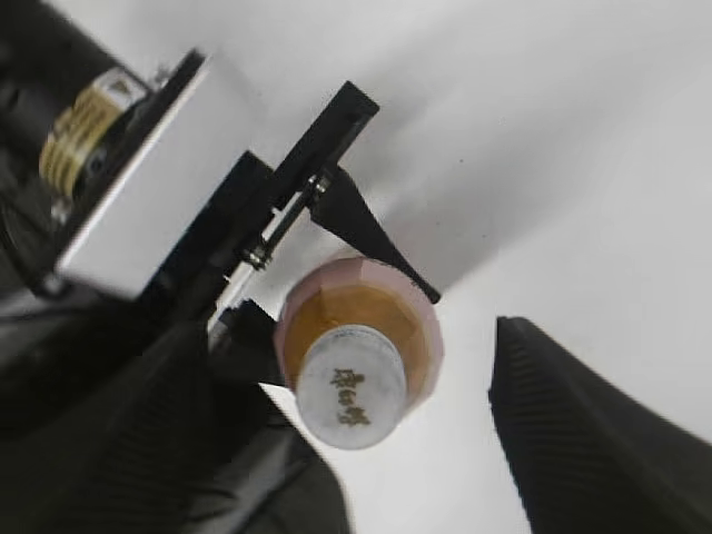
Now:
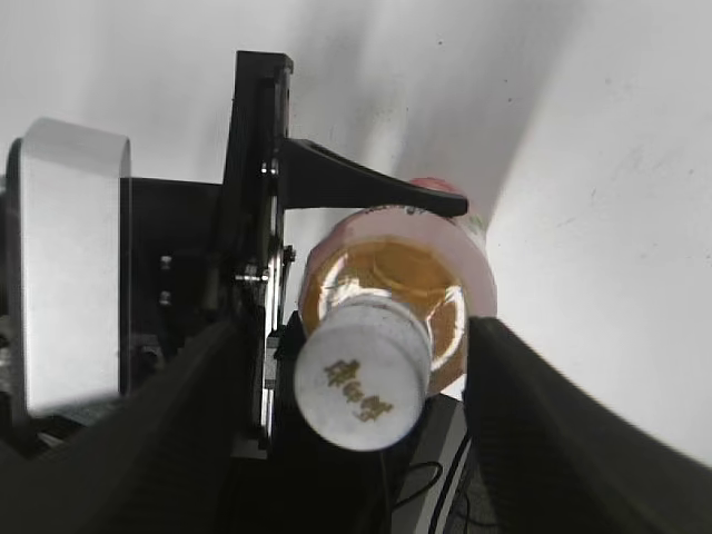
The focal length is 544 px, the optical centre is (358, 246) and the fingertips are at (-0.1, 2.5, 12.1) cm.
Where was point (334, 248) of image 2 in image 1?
[348, 279]
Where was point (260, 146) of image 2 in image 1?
[317, 160]
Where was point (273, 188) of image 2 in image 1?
[308, 198]
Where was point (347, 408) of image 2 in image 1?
[335, 407]
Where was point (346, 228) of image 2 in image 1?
[362, 269]
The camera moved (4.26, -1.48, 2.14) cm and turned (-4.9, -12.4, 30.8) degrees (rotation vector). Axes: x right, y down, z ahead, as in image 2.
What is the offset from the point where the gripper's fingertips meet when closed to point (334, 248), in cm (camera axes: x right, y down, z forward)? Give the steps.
In image 1: (348, 279)
Lens distortion: small
Corrected for the turn = (348, 279) rotated by (4.9, 12.4, -30.8) degrees = (468, 204)
Disparity in x = 468 - 334 = 134 px
Pixels from centre = 468 - 358 = 110 px
Depth = (focal length × move right - pixels from centre × move ahead) / disparity = (544 × 4.26 - 110 × 2.14) / 134 = (2317.44 - 235.4) / 134 = 2082.04 / 134 = 15.5 cm
Right of the camera = (x - centre x) × depth / focal length = (334 - 358) × 15.5 / 544 = -0.7 cm
Down from the camera = (y - centre y) × depth / focal length = (248 - 246) × 15.5 / 544 = 0.1 cm
From the fingertips = (right, down, depth) - fingertips = (-0.7, 0.1, 15.5) - (-0.1, 2.5, 12.1) = (-0.6, -2.4, 3.4) cm
Between the fingers? no
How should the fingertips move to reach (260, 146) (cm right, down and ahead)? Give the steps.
In image 1: (317, 160)
Lens distortion: small
Corrected for the turn = (317, 160) rotated by (4.9, 12.4, -30.8) degrees = (379, 116)
Disparity in x = 379 - 260 = 119 px
Pixels from centre = 379 - 358 = 21 px
Depth = (focal length × move right - pixels from centre × move ahead) / disparity = (544 × 4.26 - 21 × 2.14) / 119 = (2317.44 - 44.94) / 119 = 2272.5 / 119 = 19.1 cm
Right of the camera = (x - centre x) × depth / focal length = (260 - 358) × 19.1 / 544 = -3.4 cm
Down from the camera = (y - centre y) × depth / focal length = (146 - 246) × 19.1 / 544 = -3.5 cm
From the fingertips = (right, down, depth) - fingertips = (-3.4, -3.5, 19.1) - (-0.1, 2.5, 12.1) = (-3.3, -6.0, 7.0) cm
Between the fingers? no
